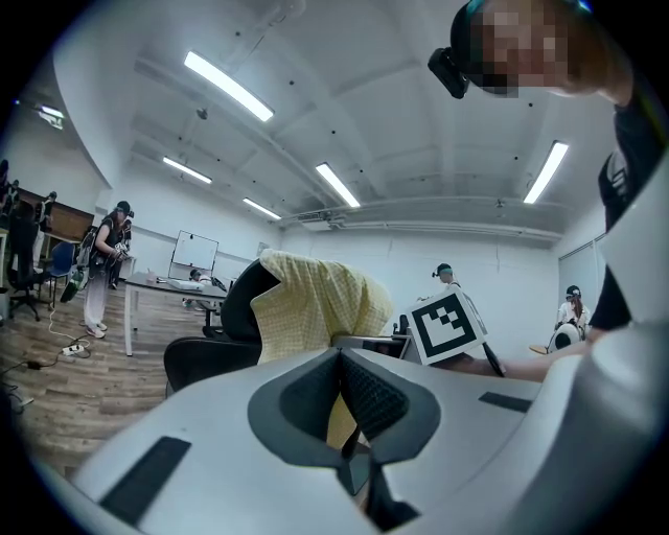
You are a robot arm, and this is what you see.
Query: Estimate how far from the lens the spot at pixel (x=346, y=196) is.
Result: 3.04m
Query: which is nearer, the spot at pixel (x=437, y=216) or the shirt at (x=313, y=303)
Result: the shirt at (x=313, y=303)
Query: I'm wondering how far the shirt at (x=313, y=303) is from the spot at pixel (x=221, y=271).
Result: 5.71m
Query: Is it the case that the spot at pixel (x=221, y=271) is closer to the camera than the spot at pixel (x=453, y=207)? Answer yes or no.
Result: no
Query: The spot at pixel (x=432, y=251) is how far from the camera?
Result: 3.51m
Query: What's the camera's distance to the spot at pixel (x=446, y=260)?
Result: 3.29m
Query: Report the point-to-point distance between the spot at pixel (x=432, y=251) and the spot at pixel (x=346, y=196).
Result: 2.43m
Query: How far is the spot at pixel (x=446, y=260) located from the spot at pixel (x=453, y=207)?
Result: 1.37m
